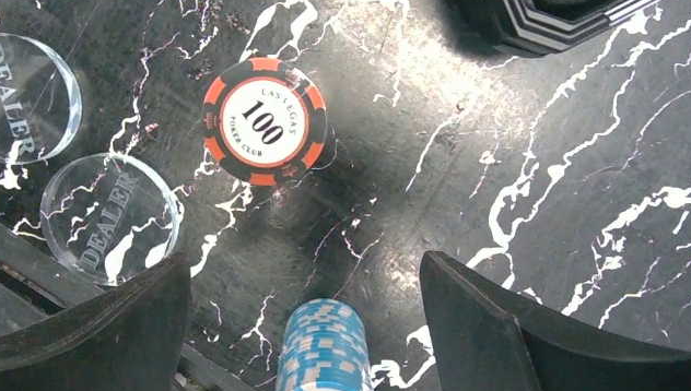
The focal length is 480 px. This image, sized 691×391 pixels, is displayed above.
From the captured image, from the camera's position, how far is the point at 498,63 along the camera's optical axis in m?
0.209

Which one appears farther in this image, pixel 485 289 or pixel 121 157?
pixel 121 157

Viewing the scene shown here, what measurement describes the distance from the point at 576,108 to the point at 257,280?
0.543 feet

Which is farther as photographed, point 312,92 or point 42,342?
point 312,92

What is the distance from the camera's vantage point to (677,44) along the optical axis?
0.688ft

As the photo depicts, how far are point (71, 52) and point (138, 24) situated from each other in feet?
0.110

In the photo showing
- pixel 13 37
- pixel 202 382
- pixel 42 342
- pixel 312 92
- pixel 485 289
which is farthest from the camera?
pixel 202 382

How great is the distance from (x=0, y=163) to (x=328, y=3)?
6.71 inches

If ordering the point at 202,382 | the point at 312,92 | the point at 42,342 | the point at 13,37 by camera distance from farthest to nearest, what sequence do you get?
the point at 202,382, the point at 13,37, the point at 312,92, the point at 42,342

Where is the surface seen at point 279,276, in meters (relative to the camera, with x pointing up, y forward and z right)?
(-0.040, 0.229, -0.032)

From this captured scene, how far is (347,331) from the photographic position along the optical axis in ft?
0.676

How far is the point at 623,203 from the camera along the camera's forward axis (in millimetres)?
225

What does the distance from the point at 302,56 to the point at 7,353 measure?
16.6cm

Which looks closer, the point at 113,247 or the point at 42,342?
the point at 42,342

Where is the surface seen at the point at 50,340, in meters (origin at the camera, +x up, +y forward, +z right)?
(-0.024, 0.076, -0.050)

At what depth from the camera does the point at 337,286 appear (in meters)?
0.231

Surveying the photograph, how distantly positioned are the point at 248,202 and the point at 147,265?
0.194 ft

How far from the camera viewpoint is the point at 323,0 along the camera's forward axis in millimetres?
201

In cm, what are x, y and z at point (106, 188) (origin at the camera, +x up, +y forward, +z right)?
(0.3, 21.4, -11.2)

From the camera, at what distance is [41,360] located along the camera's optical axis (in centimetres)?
6.4

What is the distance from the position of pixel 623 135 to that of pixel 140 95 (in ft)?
0.711

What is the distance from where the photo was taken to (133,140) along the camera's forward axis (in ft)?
0.697

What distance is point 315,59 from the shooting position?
20.7 cm
